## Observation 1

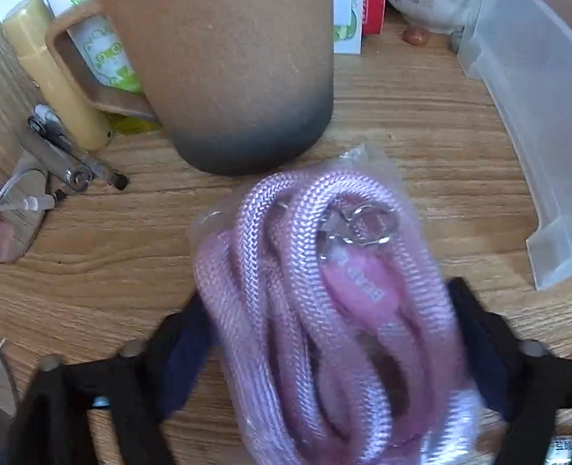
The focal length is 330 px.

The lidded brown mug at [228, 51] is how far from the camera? About 0.089 m.
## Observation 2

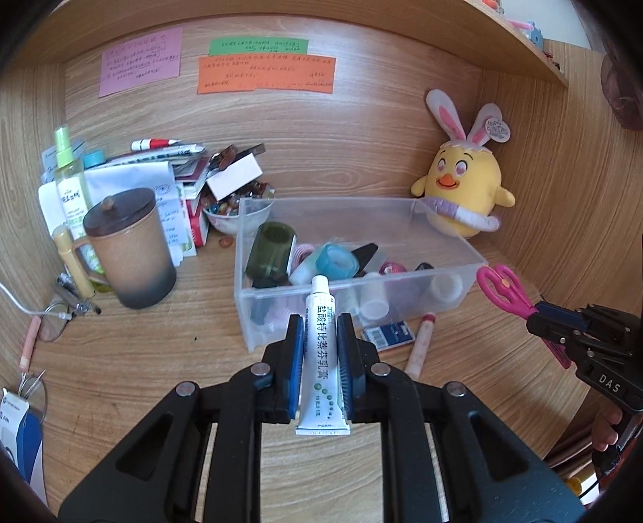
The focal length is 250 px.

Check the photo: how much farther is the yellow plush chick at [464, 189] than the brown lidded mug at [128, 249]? About 0.157 m.
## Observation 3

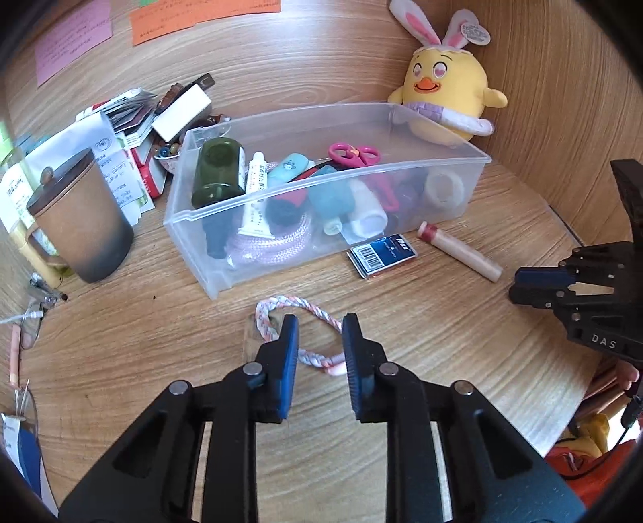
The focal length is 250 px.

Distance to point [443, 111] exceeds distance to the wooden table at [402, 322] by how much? About 0.098 m.
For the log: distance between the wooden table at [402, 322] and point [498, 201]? About 0.232 m.
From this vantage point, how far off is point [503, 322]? About 0.151 m.
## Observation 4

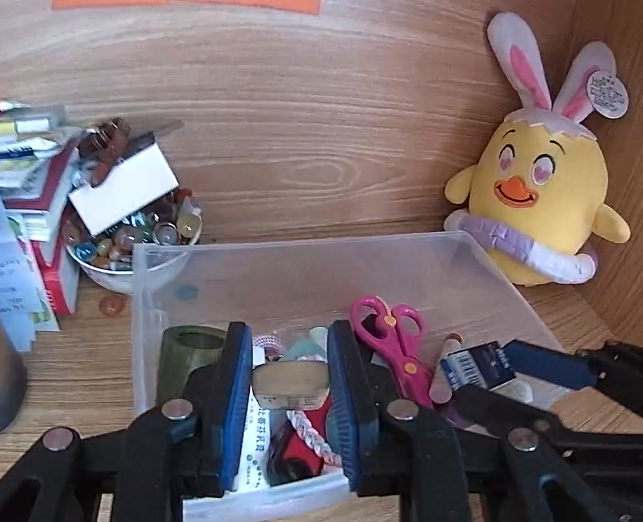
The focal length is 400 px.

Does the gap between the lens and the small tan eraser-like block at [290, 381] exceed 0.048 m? Yep.
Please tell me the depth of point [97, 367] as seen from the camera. About 0.239 m.
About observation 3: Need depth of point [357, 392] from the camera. About 0.073 m.
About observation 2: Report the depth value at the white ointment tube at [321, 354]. About 0.103 m.
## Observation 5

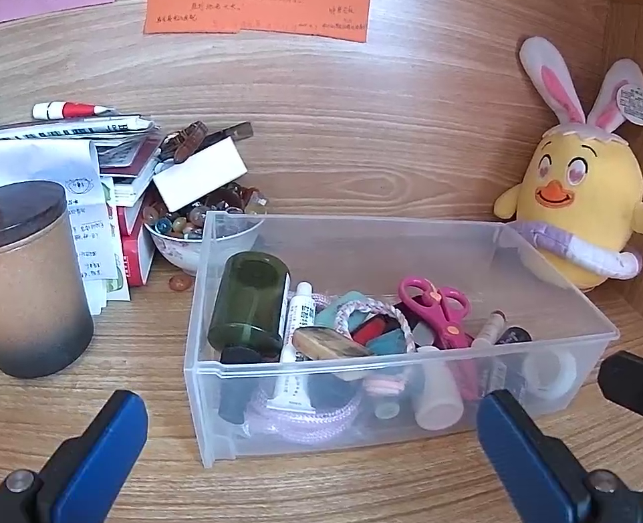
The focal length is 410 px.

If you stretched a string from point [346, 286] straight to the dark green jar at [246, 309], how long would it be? About 0.147 m.
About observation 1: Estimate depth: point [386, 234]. About 0.100 m.
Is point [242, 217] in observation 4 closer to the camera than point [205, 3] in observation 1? Nope.
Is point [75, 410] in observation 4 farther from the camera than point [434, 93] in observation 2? Nope.
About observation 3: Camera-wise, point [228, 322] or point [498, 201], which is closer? Point [228, 322].
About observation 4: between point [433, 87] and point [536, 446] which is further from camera Point [433, 87].
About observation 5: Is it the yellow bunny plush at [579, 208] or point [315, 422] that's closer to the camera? Point [315, 422].
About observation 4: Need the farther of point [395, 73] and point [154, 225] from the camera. Point [395, 73].
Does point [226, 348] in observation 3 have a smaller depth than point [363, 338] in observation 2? Yep.
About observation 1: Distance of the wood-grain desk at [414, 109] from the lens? About 0.158 m.
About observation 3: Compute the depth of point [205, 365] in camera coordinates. About 0.138 m.
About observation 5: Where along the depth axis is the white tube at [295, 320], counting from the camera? About 0.228 m.
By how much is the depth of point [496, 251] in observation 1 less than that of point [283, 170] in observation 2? 0.271 m.
